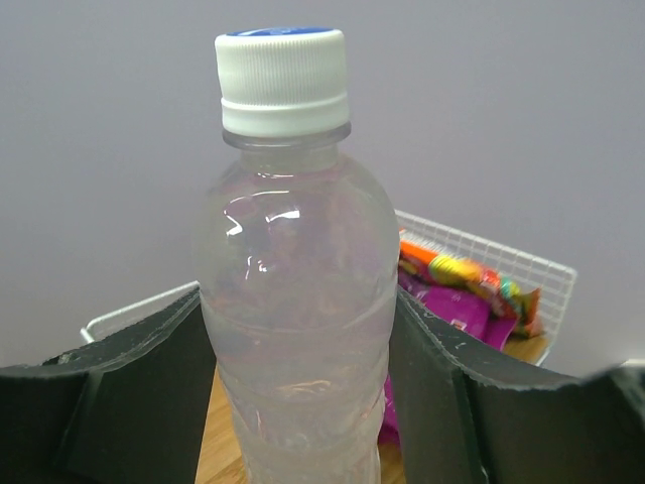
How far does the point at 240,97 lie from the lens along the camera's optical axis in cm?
9.3

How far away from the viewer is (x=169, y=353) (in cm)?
9.3

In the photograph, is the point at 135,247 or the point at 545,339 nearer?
the point at 545,339

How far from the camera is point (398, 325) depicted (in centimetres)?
12.2

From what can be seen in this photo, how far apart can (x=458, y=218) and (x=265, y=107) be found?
1.501ft

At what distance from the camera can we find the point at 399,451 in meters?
0.243

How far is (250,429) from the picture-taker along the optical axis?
138mm

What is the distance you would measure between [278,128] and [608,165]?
0.571m

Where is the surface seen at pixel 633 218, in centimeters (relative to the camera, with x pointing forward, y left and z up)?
(56.3, -45.1, 3.8)

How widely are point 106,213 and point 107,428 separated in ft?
1.217

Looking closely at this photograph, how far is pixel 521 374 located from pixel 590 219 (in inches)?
23.58

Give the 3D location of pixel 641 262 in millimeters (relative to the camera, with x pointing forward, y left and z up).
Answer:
(609, -500, -28)

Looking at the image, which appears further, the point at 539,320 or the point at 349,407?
the point at 539,320

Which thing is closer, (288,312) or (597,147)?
(288,312)

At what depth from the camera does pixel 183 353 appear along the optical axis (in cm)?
10.4

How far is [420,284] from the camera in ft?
1.018

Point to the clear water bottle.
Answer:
(292, 252)

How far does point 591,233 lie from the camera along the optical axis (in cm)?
56.5
